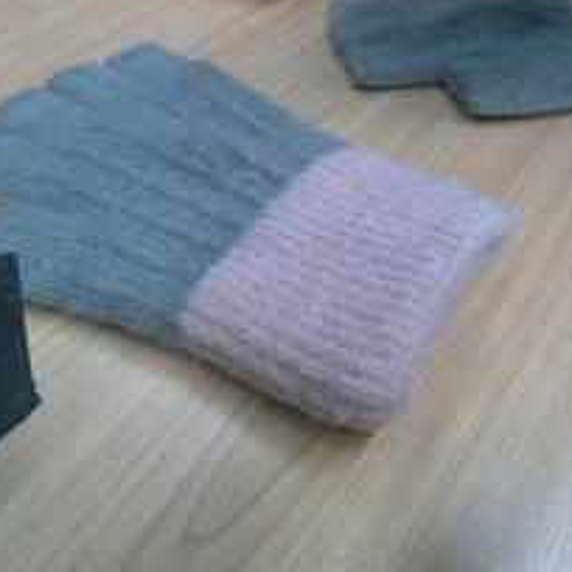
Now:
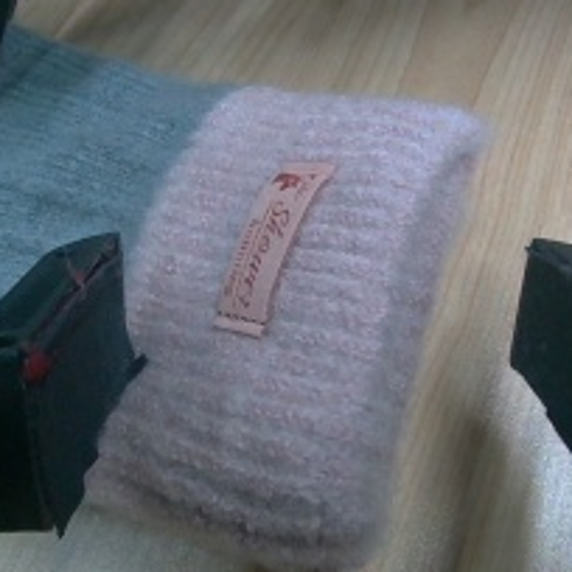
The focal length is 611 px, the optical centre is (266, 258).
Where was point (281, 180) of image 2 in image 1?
moved
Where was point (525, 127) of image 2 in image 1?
[553, 197]
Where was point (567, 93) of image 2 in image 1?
out of view
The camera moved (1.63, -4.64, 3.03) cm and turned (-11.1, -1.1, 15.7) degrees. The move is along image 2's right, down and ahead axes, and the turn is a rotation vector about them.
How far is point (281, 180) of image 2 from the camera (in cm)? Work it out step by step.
Match in image 1: it moved, so can't triangulate
Depth ≈ 12.6 cm
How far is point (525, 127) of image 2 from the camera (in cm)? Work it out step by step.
Match in image 1: (553, 197)
Lens distortion: small
Corrected for the turn = (553, 197) rotated by (11.1, 1.1, -15.7) degrees = (537, -10)
Parallax in y = -10 − 127 = -137 px
Pixels from centre = -10 − 258 = -268 px
Depth = (focal length × move down − pixels from centre × move ahead) / parallax = (611 × (-4.64) − (-268) × 3.03) / (-137) = (-2835.04 − (-812.04)) / (-137) = -2023 / (-137) = 14.8 cm
